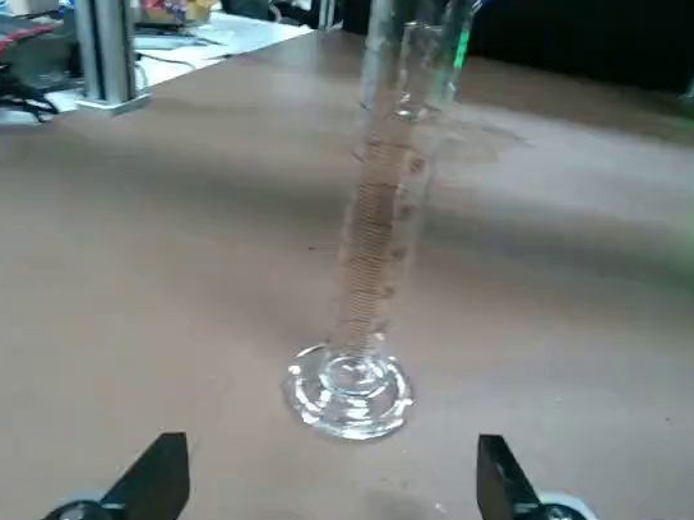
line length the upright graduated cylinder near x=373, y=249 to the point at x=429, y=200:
28 centimetres
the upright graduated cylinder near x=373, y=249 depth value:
19 centimetres
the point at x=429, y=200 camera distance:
45 centimetres
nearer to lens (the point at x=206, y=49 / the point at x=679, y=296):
The point at x=679, y=296
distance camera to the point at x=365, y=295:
20 centimetres
